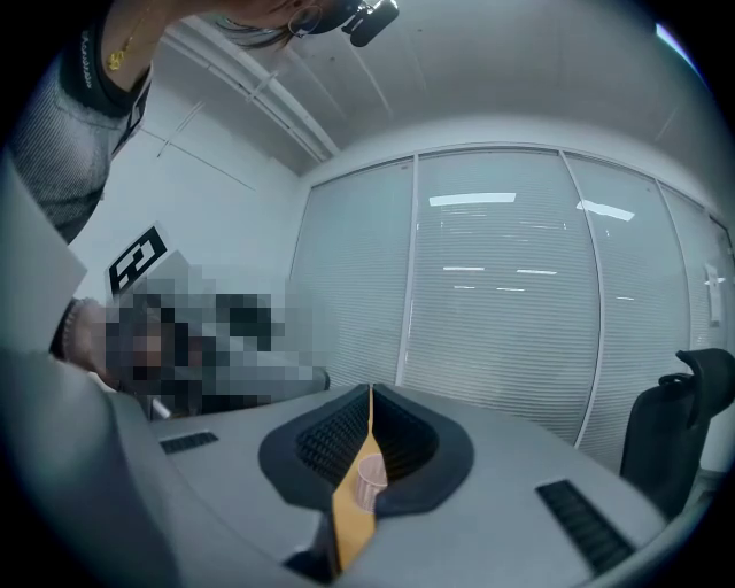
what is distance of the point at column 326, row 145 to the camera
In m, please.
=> 1.445 m
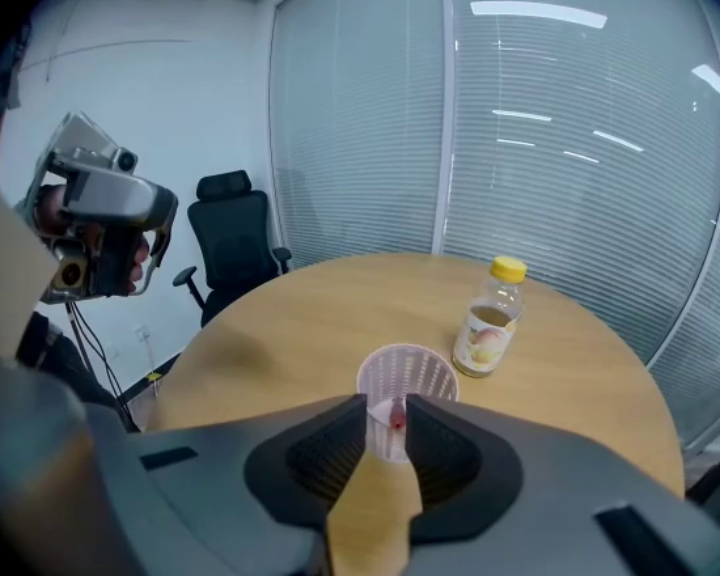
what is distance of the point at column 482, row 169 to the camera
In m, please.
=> 0.575 m
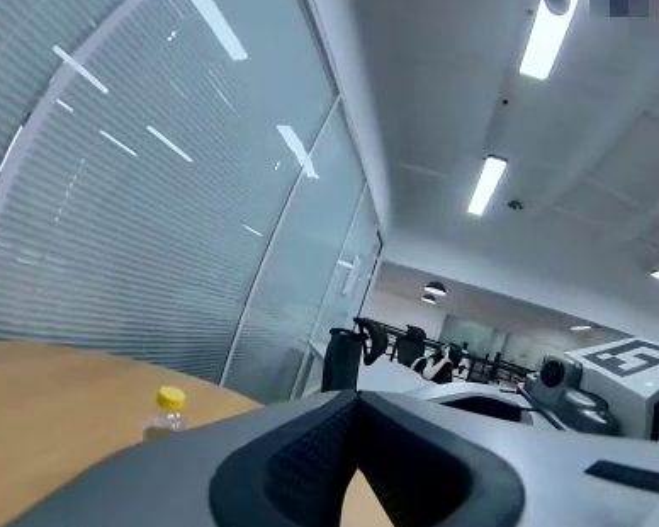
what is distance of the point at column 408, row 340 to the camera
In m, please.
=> 2.712 m
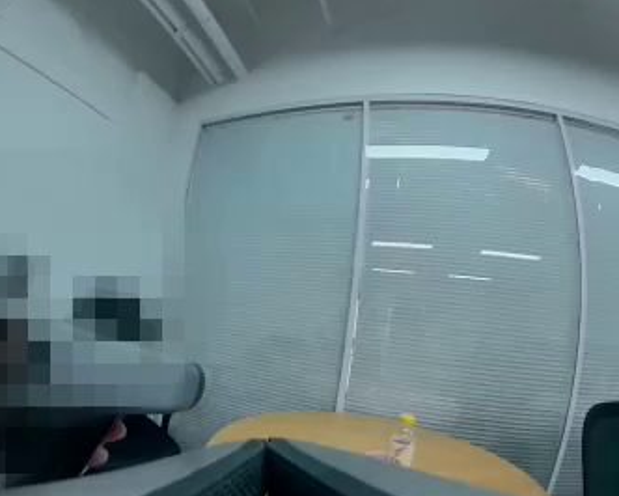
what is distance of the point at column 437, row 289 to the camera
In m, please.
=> 1.295 m
